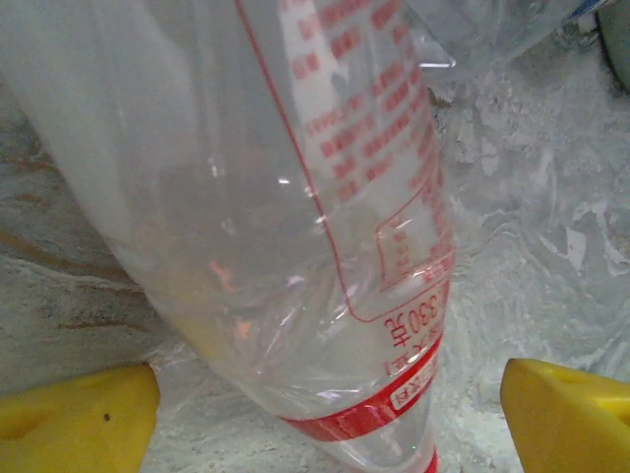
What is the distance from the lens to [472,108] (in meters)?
0.142

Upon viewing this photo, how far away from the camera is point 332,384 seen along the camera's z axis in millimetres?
70

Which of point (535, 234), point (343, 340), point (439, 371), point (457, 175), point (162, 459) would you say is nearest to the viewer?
point (343, 340)

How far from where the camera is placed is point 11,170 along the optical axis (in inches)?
2.77

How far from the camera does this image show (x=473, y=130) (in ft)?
0.477

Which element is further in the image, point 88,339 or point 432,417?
point 432,417

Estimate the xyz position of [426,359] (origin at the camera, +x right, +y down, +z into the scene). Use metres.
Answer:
(0.022, 0.025, 0.080)

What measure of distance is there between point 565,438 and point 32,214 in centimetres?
10.8

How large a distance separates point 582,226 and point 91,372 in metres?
0.245

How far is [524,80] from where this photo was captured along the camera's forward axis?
0.517 feet

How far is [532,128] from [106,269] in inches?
6.79

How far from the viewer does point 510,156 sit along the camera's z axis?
16.3cm

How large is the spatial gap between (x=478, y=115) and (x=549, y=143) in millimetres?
59

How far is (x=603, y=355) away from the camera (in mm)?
288

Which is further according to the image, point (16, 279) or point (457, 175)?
point (457, 175)

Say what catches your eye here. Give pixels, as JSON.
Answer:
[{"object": "clear plastic bottle", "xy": [295, 197]}]

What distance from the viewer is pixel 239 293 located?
61 mm

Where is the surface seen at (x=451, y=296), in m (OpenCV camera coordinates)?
(0.054, 0.024, 0.158)
